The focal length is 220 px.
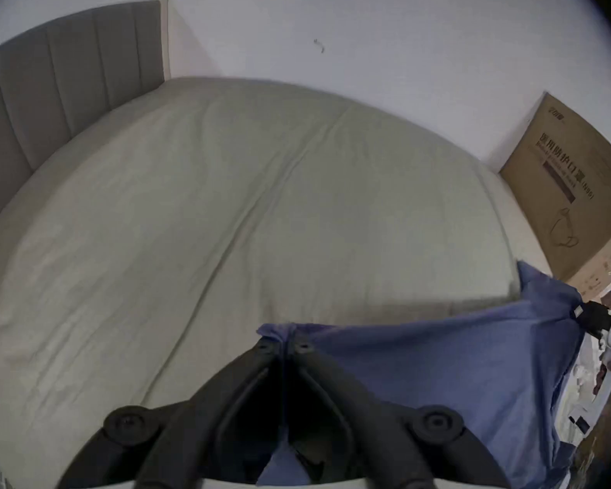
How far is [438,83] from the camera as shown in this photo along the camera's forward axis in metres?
0.560

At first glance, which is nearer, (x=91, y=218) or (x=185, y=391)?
(x=185, y=391)

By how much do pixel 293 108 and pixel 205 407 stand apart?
0.589 metres

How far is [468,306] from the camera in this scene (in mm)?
251

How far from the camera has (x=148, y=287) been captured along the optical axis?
178 millimetres

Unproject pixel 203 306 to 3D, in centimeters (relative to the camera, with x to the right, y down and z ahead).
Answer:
(-9.3, 5.8, 18.3)

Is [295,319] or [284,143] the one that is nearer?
[295,319]

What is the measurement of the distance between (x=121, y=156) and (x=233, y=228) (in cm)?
28.3

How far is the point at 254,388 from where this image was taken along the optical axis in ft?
0.218

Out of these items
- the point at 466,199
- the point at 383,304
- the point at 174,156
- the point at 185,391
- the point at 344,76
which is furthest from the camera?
the point at 344,76

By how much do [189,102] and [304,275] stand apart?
1.787 ft

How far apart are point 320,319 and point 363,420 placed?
155mm

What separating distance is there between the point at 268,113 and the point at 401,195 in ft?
1.118

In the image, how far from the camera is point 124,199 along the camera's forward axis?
22.8cm

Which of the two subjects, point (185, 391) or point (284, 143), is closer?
point (185, 391)

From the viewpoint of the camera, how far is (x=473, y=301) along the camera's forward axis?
0.844 feet

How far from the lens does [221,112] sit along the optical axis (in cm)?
41.9

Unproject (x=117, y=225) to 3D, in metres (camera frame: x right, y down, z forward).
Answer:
(-0.232, -0.024, 0.205)

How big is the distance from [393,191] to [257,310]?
0.962 feet

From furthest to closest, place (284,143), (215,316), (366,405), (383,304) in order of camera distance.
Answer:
1. (284,143)
2. (383,304)
3. (215,316)
4. (366,405)

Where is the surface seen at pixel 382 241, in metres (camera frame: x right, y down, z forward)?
(0.101, -0.004, 0.278)

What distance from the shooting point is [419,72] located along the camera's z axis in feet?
1.807

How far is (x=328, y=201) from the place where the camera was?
0.978 feet
